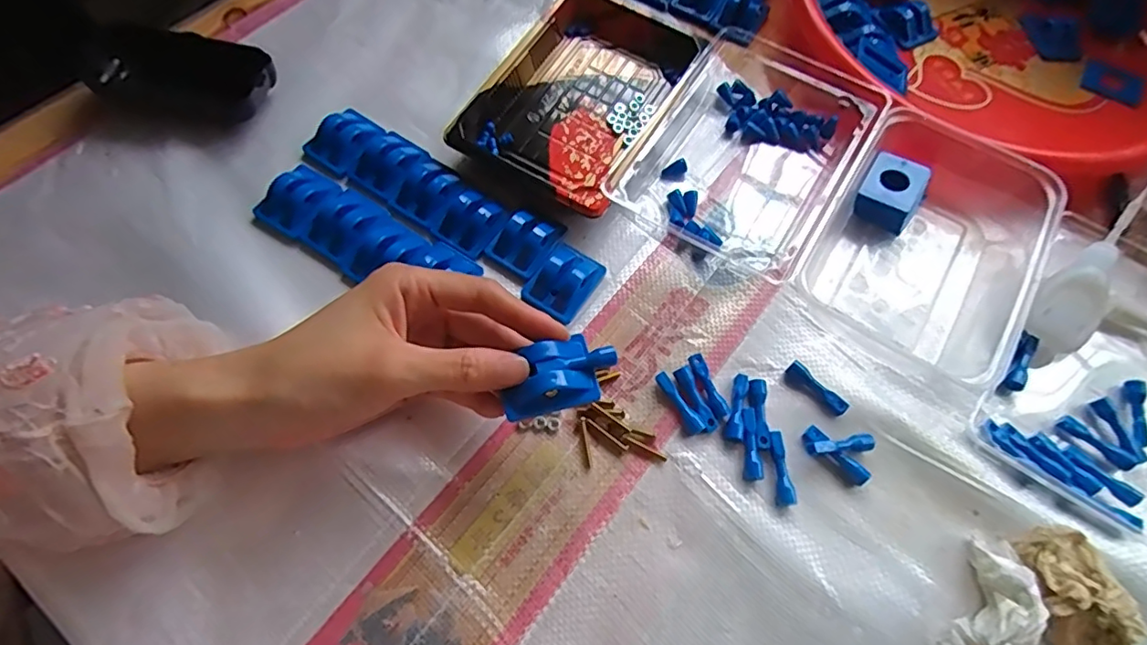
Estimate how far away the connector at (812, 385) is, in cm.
31.9
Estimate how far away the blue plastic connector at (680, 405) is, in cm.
31.1
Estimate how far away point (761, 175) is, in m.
0.36
